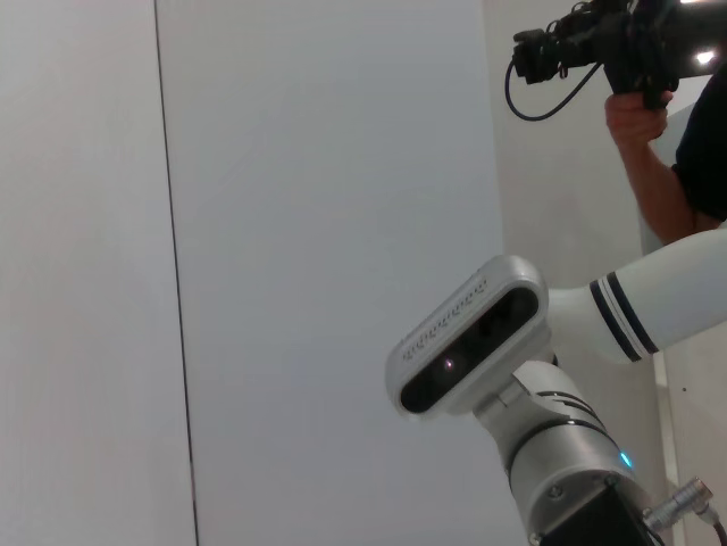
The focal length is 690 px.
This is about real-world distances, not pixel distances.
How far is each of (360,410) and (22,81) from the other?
48.2cm

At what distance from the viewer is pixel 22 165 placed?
569 mm

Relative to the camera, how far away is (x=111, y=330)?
2.222 feet

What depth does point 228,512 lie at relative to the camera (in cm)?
81.3

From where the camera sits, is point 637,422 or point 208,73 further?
point 637,422

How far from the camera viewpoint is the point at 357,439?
31.78 inches

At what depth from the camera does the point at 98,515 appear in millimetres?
632

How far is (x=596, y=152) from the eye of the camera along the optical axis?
1.706m

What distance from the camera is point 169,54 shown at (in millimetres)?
821

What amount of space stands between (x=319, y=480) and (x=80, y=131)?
0.459m

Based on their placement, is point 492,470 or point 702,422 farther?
point 702,422

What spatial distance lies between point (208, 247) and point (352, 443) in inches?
11.26

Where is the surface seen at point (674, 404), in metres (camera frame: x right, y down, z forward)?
(0.793, 0.320, 1.741)

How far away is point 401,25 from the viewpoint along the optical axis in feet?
2.649

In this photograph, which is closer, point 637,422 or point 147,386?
point 147,386

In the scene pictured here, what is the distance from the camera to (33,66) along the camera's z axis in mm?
594

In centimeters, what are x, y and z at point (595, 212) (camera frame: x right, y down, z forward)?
(59.0, -15.7, 171.4)

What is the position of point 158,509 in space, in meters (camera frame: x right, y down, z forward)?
(-0.209, 0.246, 0.738)

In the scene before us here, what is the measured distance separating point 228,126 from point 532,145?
42.38 inches

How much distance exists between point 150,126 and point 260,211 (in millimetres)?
155

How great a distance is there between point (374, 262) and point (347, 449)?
8.71 inches
